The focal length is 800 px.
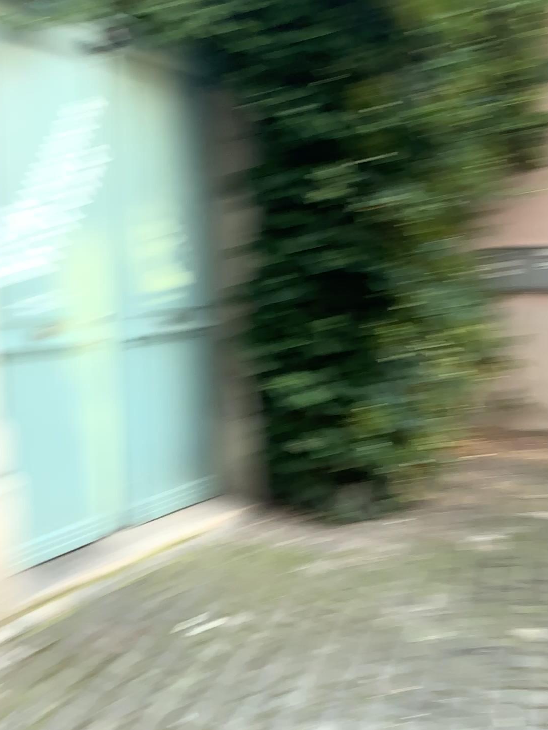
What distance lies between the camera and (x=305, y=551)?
11.1ft

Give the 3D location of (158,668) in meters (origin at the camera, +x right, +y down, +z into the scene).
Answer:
(-0.35, 0.92, 2.45)

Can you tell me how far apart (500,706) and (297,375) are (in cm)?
183

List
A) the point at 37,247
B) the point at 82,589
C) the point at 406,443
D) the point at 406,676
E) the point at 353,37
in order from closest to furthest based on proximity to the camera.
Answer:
the point at 406,676 < the point at 82,589 < the point at 37,247 < the point at 353,37 < the point at 406,443

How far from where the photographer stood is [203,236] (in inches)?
138

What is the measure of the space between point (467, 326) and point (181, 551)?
1.59 meters

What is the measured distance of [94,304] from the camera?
11.0 feet

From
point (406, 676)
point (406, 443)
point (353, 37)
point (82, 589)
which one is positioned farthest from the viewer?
point (406, 443)

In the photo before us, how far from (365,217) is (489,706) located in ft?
7.21

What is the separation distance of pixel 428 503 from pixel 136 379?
5.44 ft

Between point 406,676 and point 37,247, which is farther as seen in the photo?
point 37,247

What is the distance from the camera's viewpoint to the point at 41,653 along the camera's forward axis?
8.46 ft

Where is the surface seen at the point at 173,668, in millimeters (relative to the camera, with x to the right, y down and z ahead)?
(-306, 923, 2447)

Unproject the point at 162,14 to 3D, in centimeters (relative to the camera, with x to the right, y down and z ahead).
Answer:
(-45, -142, 322)

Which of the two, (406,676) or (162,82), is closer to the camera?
(406,676)

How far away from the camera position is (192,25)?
10.5 feet

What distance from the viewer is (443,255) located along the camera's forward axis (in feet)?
11.9

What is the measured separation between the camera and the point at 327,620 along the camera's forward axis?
278cm

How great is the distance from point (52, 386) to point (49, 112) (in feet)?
3.66

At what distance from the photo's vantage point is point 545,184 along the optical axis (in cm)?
358

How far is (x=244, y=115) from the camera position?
3.56 meters

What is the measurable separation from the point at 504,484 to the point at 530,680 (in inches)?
82.9

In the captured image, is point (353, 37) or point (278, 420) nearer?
point (353, 37)
